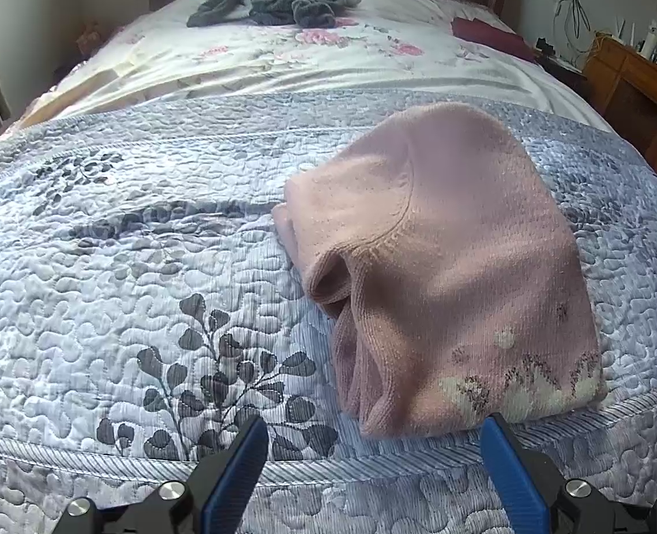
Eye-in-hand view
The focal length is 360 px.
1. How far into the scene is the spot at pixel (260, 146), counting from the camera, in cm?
48.0 cm
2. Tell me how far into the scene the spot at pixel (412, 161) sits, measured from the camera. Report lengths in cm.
27.1 cm
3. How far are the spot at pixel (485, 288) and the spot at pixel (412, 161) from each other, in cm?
11.7 cm
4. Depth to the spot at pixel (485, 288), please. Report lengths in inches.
8.9 in
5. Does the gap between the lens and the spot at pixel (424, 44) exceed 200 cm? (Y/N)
N
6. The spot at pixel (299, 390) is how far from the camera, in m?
0.238 m
